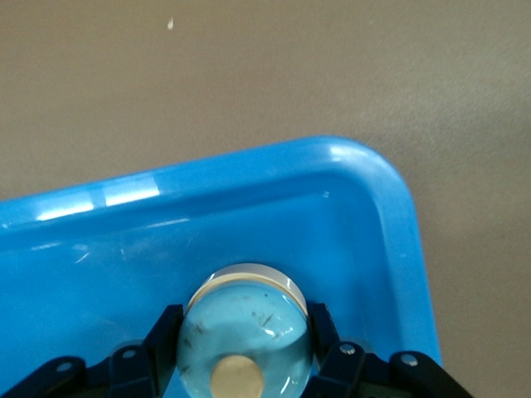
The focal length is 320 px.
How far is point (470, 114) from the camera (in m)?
0.15
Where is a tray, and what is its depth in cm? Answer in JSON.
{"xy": [124, 196], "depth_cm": 13.2}
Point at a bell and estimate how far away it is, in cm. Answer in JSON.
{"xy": [246, 330], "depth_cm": 12.1}
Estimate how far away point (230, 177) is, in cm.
12.8
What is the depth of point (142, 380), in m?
0.09
